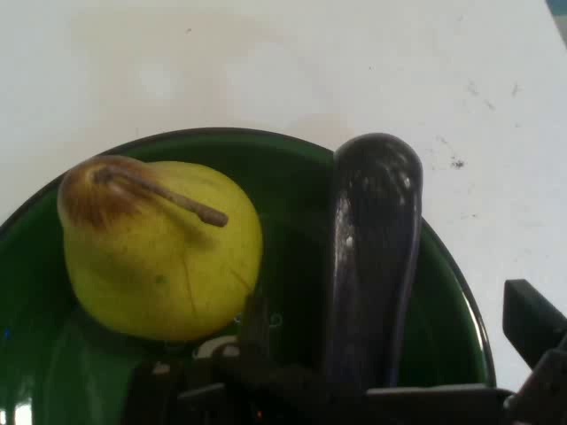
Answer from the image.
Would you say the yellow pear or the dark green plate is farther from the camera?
the dark green plate
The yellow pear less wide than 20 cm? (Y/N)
Y
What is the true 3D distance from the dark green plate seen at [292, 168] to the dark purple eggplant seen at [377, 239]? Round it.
7 cm
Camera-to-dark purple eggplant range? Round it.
20 cm
